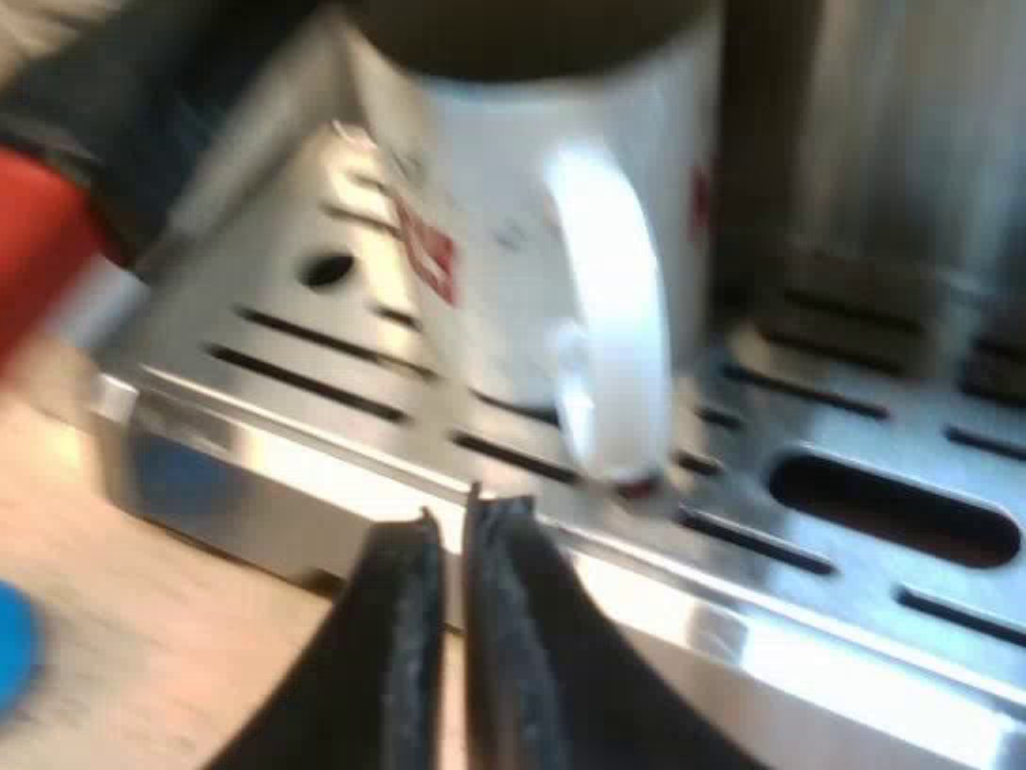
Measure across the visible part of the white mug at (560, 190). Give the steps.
Physical size ≈ 7.4 cm
Opposite edges: (393, 182), (707, 198)
Size in pixels = √((707 - 393)² + (198 - 182)²) = 314 px
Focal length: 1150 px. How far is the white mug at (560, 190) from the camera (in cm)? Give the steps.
Distance = focal length × physical size / size in pixels = 1150 × 7.4 / 314 = 27.1 cm
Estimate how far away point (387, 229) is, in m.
0.357
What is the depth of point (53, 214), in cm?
16.2
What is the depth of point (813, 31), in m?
0.279
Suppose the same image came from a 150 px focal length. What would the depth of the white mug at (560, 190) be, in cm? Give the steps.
Distance = focal length × physical size / size in pixels = 150 × 7.4 / 314 = 3.5 cm
